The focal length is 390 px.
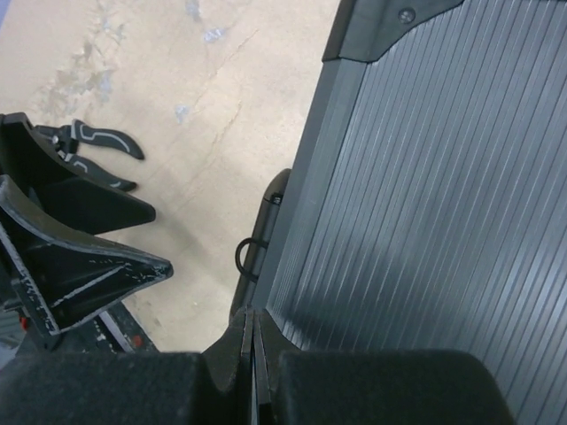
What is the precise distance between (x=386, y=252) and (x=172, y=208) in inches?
8.98

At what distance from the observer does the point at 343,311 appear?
159 millimetres

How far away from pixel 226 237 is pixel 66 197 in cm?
12.4

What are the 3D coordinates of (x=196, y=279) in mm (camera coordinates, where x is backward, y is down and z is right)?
(-320, 56, -74)

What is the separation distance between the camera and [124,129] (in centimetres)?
36.5

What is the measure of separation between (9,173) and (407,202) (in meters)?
0.23

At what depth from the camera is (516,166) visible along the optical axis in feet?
0.45

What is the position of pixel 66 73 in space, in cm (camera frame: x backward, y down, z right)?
(-40.9, -15.4, -24.0)

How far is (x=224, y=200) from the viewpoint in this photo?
0.31m

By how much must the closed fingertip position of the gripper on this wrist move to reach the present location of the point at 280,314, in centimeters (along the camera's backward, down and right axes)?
(-2.4, 0.7, 1.0)

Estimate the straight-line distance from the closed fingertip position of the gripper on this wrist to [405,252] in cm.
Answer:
6.3

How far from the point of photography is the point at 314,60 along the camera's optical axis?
279 mm

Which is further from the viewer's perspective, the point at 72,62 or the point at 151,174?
the point at 72,62

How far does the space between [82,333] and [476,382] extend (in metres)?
0.42

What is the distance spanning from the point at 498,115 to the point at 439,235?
47 millimetres

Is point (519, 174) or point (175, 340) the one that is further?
point (175, 340)

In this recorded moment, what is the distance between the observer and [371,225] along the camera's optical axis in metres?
0.16

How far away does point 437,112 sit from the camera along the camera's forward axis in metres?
0.15

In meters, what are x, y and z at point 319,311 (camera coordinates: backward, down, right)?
(-0.162, 0.042, 0.015)

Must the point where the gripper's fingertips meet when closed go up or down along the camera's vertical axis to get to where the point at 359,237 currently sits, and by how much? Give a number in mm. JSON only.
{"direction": "up", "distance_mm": 28}

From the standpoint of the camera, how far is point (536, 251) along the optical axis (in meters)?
0.13

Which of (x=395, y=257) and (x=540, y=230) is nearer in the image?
(x=540, y=230)

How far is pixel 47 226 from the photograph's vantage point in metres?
0.20

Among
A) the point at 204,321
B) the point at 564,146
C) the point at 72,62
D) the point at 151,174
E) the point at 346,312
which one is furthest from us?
the point at 72,62

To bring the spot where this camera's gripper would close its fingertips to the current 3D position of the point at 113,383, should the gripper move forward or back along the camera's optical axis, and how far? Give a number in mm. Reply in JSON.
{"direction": "back", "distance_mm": 114}

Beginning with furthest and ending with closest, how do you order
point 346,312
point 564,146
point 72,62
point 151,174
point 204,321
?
point 72,62, point 151,174, point 204,321, point 346,312, point 564,146

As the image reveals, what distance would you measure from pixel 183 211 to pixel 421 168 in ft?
0.74
